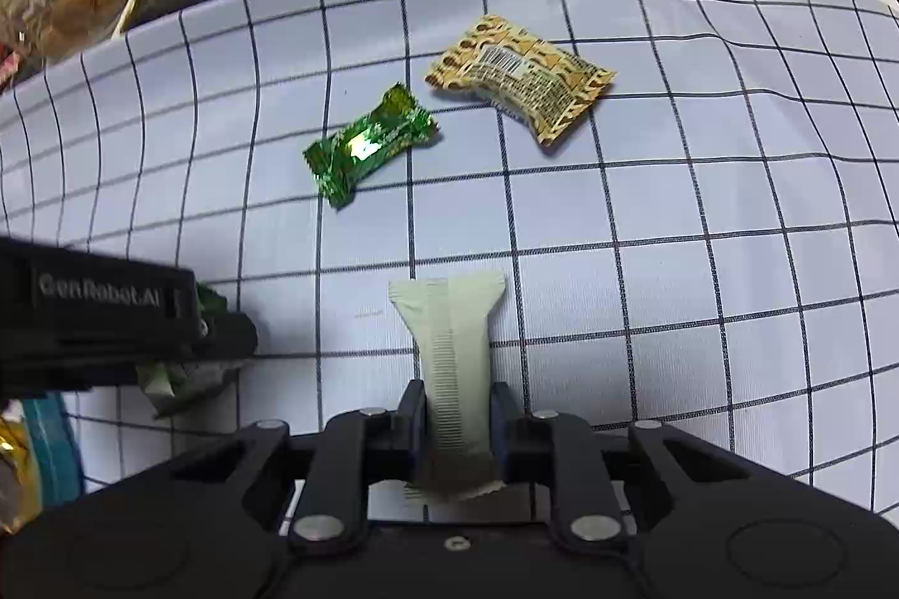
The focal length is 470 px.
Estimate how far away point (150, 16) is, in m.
0.228
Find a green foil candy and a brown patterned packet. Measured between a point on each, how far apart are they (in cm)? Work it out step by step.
Green foil candy: pixel (344, 158), depth ≈ 19.4 cm
Brown patterned packet: pixel (530, 78), depth ≈ 18.4 cm
Difference in the image plane ≈ 8.6 cm
Depth difference = 19.4 − 18.4 = 1.0 cm
Distance = √(difference in the image plane² + depth difference²) = √(8.6² + 1.0²) = 8.7 cm
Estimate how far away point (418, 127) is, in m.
0.198
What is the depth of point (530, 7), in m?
0.213
